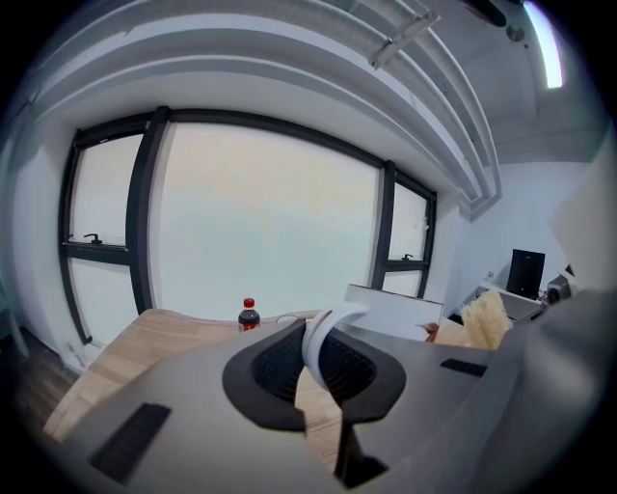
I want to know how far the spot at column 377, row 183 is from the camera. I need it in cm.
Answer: 114.6 centimeters
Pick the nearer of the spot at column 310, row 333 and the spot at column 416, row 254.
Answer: The spot at column 310, row 333
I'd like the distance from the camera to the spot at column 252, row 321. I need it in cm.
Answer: 35.5 centimeters
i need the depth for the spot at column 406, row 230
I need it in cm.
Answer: 128.6 centimeters
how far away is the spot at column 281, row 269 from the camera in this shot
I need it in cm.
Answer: 91.5 centimeters
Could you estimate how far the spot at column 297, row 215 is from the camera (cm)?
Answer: 92.1 centimeters
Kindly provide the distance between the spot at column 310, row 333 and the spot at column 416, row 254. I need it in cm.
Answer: 175.4 centimeters
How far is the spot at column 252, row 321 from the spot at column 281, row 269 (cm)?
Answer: 56.4 centimeters
